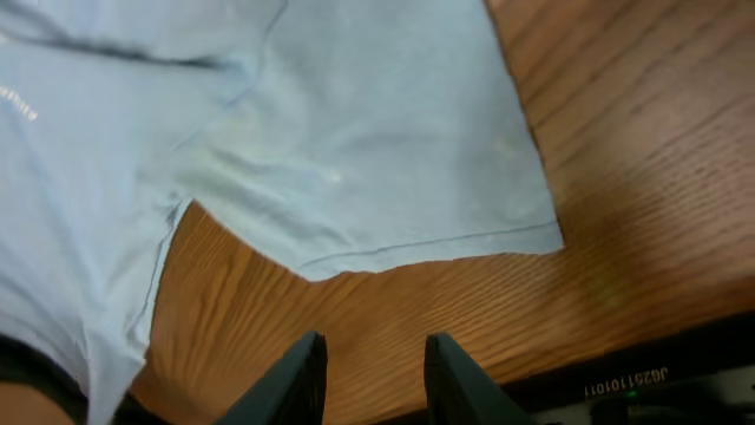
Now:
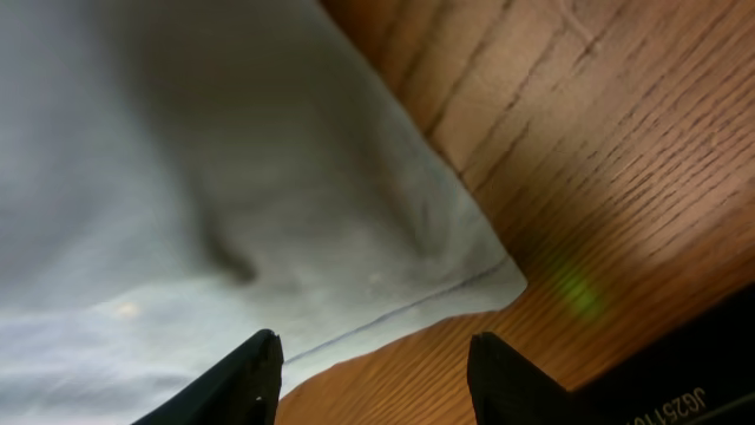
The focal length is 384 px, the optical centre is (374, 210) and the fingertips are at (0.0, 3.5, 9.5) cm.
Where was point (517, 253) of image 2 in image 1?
[563, 223]
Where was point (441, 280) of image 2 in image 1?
[512, 222]
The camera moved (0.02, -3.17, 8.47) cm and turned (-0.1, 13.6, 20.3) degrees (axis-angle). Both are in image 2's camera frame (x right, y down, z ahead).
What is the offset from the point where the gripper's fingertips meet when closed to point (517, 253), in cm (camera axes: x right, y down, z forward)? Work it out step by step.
Match in image 1: (563, 223)
Lens distortion: small
Without the rotation = (563, 223) rotated by (0.1, -13.6, -20.3) degrees = (455, 175)
Disparity in y = 175 − 253 = -78 px
Pixels from centre = 175 − 210 = -35 px
Depth = (focal length × move down − pixels from centre × move ahead) / disparity = (384 × (-3.17) − (-35) × 8.47) / (-78) = (-1217.28 − (-296.45)) / (-78) = -920.83 / (-78) = 11.8 cm
Right of the camera = (x − centre x) × depth / focal length = (517 − 374) × 11.8 / 384 = 4.4 cm
Down from the camera = (y − centre y) × depth / focal length = (253 − 210) × 11.8 / 384 = 1.3 cm
Offset = (right, down, depth) − fingertips = (4.4, 1.3, 11.8) − (0.0, 3.5, 9.5) = (4.4, -2.2, 2.3) cm
Would the fingertips close on that exact spot? no
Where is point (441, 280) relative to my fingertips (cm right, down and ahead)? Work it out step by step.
Match in image 1: (512, 222)
Lens distortion: small
Without the rotation = (512, 222) rotated by (0.1, -13.6, -20.3) degrees = (413, 190)
Disparity in y = 190 − 280 = -90 px
Pixels from centre = 190 − 210 = -20 px
Depth = (focal length × move down − pixels from centre × move ahead) / disparity = (384 × (-3.17) − (-20) × 8.47) / (-90) = (-1217.28 − (-169.4)) / (-90) = -1047.88 / (-90) = 11.6 cm
Right of the camera = (x − centre x) × depth / focal length = (441 − 374) × 11.6 / 384 = 2.0 cm
Down from the camera = (y − centre y) × depth / focal length = (280 − 210) × 11.6 / 384 = 2.1 cm
Offset = (right, down, depth) − fingertips = (2.0, 2.1, 11.6) − (0.0, 3.5, 9.5) = (2.0, -1.4, 2.1) cm
Would the fingertips close on that exact spot? no
